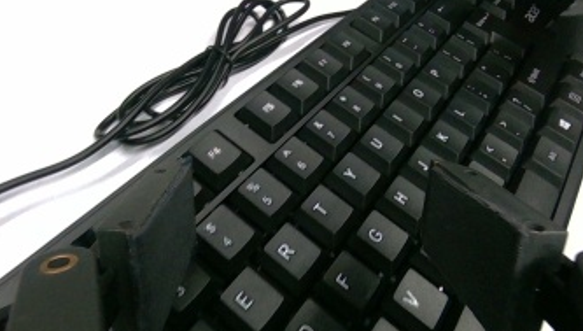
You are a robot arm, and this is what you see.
Query: In the actual world, the spot at <140, 226> is how far from the spot at <356, 102>? Tell me briefly.
Result: Somewhere around 0.112 m.
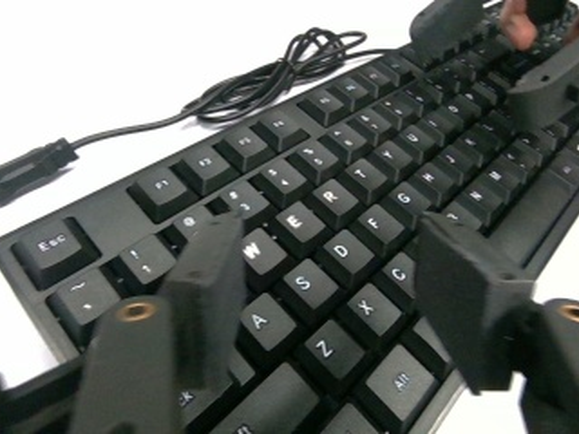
Query: In the actual world, the spot at <373, 333> is how far from the spot at <38, 46>? Tell me briefly.
Result: Somewhere around 0.222 m.
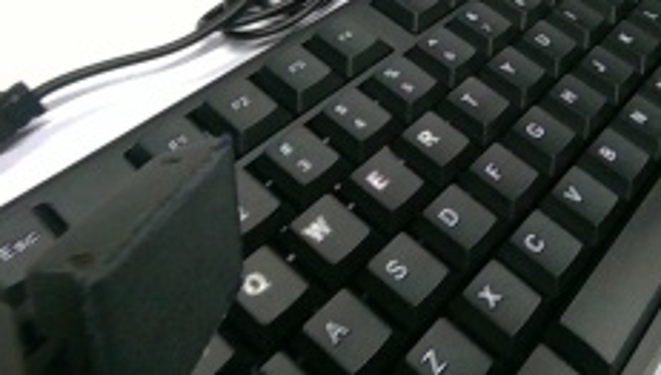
Query: In the actual world, the spot at <319, 330> is how far from the spot at <95, 75>? Tell me briefly.
Result: Somewhere around 0.112 m.
